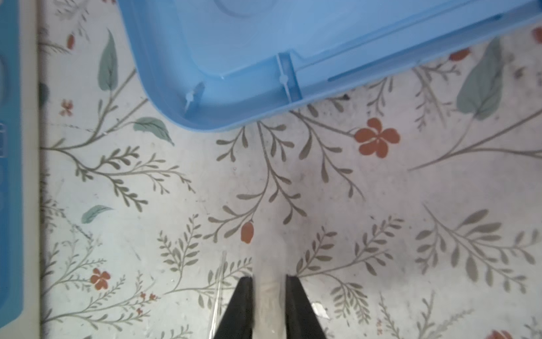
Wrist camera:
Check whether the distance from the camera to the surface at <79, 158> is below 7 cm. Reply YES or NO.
NO

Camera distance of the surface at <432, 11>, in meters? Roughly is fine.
The depth is 0.09 m.

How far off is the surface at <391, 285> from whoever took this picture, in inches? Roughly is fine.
Depth: 4 in.

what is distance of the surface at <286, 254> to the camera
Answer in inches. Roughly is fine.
The surface at <286, 254> sits about 5 in away.

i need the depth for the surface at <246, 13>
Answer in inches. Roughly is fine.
Somewhere near 4 in.

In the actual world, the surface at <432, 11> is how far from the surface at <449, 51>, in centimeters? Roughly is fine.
Looks like 2 cm.

